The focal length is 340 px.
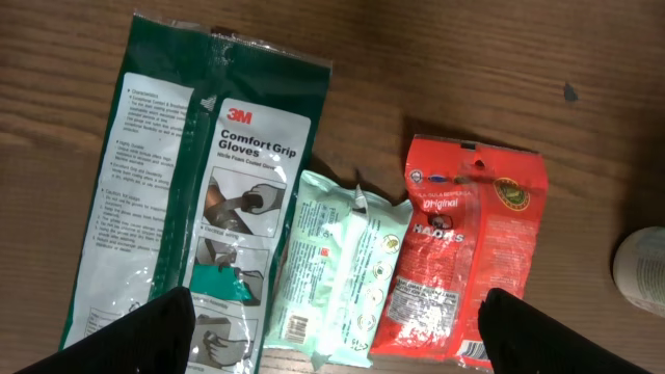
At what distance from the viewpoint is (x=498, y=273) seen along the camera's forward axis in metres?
0.23

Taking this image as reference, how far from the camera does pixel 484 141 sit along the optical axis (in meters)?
0.26

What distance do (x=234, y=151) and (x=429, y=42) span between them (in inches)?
6.41

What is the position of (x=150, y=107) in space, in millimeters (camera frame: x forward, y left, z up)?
(223, 123, 53)

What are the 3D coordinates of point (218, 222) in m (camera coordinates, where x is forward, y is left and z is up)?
(0.222, 0.077, -0.023)

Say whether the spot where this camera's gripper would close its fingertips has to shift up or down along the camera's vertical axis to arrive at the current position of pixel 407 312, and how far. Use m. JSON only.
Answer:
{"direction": "down", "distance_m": 0.051}

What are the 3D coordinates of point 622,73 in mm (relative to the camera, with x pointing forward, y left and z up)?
(266, -229, 91)

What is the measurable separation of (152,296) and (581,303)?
326 mm

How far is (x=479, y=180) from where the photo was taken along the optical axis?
235 mm

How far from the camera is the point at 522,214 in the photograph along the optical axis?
0.761 ft

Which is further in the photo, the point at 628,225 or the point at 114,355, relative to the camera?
the point at 628,225

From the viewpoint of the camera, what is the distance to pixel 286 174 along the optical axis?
23.1 centimetres

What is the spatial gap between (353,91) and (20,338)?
288 millimetres

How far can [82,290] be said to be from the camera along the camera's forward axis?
0.22 m

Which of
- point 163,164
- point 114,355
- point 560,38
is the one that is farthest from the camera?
point 560,38

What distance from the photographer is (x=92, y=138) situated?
0.23m

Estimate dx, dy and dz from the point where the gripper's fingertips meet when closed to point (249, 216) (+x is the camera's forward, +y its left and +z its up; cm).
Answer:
(12.9, 5.6, 1.4)

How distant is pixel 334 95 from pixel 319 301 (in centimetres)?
14.5

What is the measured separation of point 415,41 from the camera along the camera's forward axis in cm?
24.9

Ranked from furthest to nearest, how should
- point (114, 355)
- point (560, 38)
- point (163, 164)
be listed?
point (560, 38) → point (163, 164) → point (114, 355)

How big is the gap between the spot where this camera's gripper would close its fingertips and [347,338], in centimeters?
15.2

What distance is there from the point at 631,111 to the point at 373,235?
0.774 feet

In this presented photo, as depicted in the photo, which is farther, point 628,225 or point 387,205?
point 628,225

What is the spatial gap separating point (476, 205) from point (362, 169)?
8.2cm

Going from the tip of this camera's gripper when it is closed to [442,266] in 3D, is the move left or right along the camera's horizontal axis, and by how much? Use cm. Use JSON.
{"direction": "right", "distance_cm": 7.2}

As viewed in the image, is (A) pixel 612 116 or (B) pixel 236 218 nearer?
(B) pixel 236 218

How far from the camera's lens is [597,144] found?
266mm
